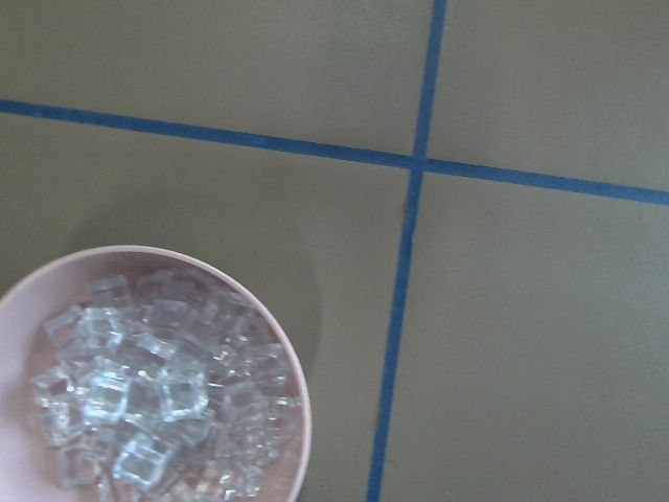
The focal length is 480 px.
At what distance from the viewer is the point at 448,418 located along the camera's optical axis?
36.9 centimetres

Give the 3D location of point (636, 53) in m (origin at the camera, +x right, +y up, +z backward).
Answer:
(0.229, 0.149, -0.367)

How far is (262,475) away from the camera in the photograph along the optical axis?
0.32m

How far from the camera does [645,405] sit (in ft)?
1.21

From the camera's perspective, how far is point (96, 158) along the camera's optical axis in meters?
0.37

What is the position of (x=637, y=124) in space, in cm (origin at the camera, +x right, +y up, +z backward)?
(22.9, 9.5, -36.7)

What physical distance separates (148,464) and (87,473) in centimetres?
4.5

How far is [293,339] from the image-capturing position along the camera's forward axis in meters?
0.37

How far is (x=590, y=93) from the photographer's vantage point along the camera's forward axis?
1.204 feet

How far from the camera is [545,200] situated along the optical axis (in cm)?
36.8

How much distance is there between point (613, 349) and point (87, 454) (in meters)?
0.38

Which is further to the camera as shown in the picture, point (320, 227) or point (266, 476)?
point (320, 227)

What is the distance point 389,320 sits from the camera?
0.37m

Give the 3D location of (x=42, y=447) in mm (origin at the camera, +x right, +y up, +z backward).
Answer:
(-196, -132, -321)

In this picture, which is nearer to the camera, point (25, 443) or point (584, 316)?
point (25, 443)

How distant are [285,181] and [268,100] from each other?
0.206ft

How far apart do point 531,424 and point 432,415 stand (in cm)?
7.6

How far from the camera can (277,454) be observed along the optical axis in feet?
1.03

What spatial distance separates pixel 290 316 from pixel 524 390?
0.19 m

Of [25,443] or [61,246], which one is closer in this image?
[25,443]

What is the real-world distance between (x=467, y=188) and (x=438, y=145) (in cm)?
4.0
